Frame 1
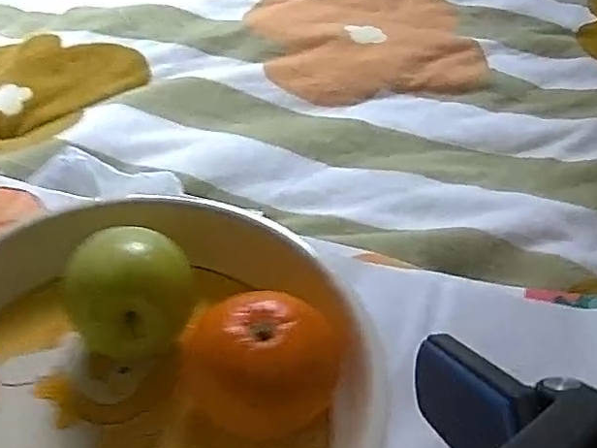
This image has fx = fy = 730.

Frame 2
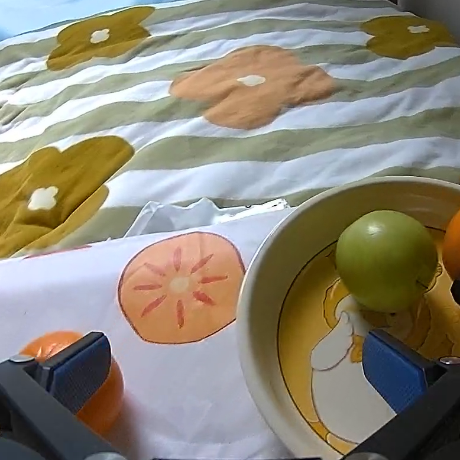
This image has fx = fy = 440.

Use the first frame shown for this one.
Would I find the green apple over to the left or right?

left

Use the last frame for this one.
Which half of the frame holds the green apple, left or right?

right

